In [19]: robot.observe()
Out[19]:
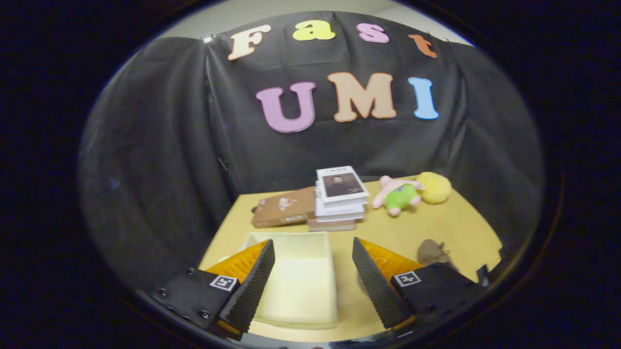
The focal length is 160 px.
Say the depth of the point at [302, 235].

33.6 cm.

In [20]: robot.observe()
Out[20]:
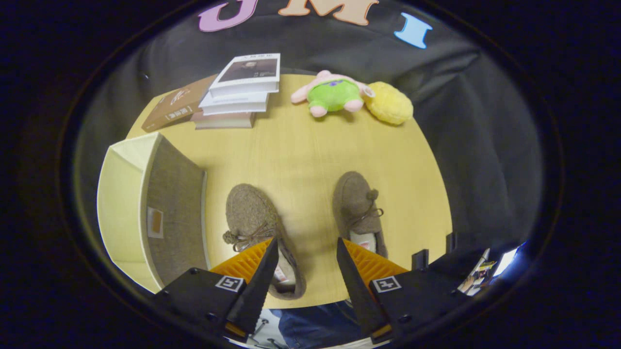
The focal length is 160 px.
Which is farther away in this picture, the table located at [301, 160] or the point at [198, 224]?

The table located at [301, 160].

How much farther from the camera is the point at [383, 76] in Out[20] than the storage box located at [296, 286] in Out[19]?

21.9 cm.

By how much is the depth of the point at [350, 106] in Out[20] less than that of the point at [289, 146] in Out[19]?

51.5 cm.

